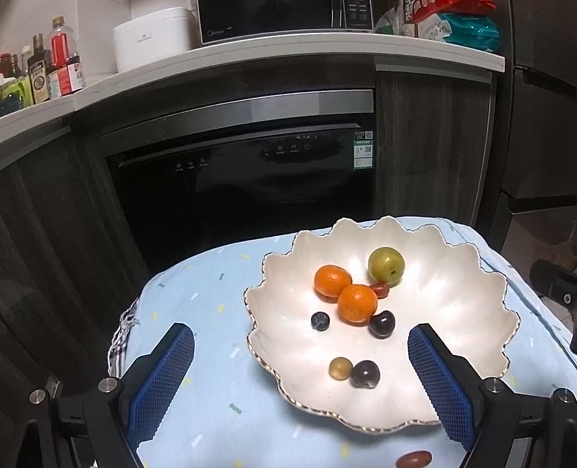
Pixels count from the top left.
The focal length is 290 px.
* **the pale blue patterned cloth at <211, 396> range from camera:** 0.253 meters
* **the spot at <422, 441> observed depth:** 0.185 meters
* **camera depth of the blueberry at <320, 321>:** 0.306 meters
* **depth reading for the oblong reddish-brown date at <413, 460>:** 0.163 meters
